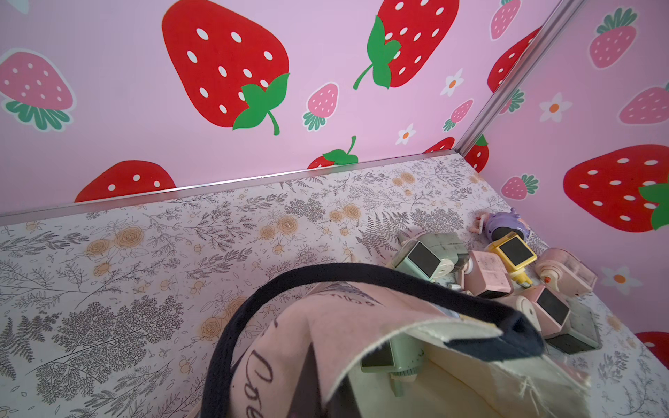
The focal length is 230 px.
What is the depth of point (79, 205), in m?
0.391
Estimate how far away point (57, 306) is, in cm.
30.6
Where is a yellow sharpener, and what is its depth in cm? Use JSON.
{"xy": [509, 247], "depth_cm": 43.7}
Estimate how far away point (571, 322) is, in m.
0.391
